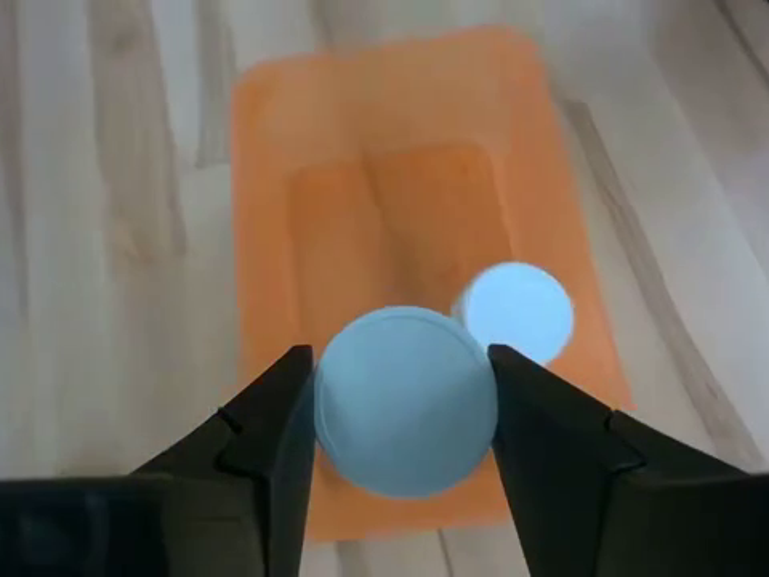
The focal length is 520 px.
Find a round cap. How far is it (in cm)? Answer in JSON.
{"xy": [406, 390], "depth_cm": 9.6}
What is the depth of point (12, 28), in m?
0.322
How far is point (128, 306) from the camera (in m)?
0.261
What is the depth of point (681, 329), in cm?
23.5
